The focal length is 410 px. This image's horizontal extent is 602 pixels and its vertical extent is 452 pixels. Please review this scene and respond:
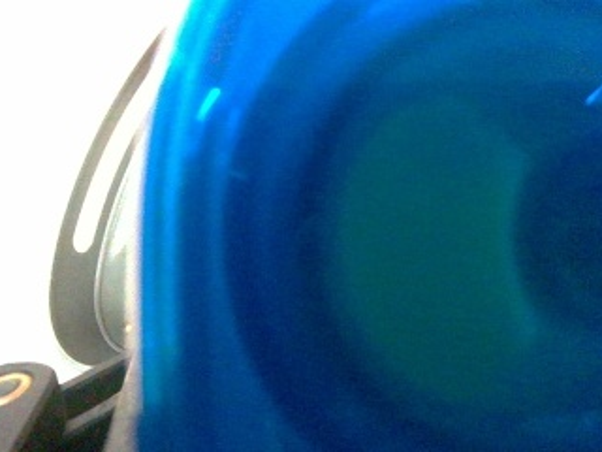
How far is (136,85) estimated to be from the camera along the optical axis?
0.654 ft

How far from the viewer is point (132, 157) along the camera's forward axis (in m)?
0.208

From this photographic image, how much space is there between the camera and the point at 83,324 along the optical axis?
0.593 feet

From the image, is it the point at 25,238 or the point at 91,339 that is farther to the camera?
the point at 25,238

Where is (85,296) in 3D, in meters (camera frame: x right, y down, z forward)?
(-0.098, 0.032, 0.189)

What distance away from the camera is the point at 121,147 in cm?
20.5

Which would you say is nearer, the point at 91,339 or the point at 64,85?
the point at 91,339

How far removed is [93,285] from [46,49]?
0.441 ft

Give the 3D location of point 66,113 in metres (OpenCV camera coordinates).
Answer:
(-0.124, -0.059, 0.219)

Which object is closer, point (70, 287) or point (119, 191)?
point (70, 287)

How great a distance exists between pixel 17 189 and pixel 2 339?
2.96 inches

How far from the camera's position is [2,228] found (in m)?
0.211

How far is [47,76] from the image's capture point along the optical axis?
223mm

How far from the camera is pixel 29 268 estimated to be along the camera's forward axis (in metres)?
0.207

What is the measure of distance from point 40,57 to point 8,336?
0.147 m

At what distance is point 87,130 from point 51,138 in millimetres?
19

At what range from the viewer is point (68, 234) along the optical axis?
18.1cm

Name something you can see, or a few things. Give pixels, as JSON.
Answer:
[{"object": "translucent blue container", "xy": [424, 247]}]
